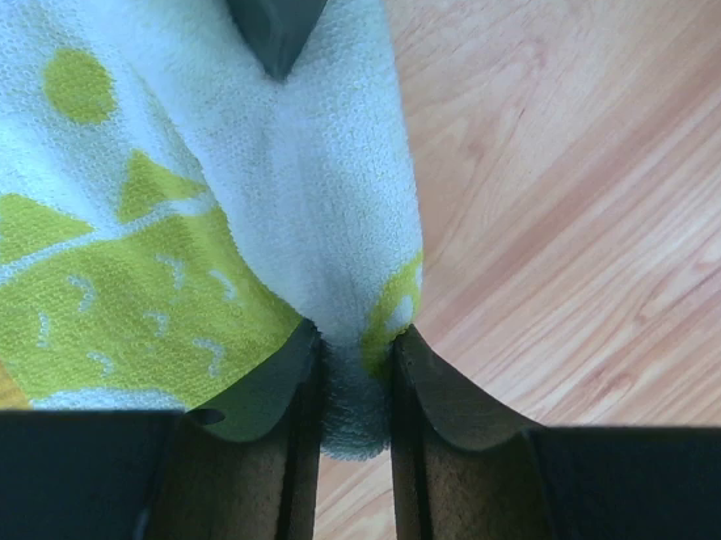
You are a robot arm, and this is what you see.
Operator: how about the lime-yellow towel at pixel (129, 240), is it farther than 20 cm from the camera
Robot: No.
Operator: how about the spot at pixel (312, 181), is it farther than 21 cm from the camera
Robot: No.
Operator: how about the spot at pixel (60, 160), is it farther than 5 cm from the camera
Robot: Yes.
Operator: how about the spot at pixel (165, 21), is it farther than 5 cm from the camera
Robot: Yes.
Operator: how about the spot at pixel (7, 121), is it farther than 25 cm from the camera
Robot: No.
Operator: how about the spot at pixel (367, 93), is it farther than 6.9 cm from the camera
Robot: Yes.
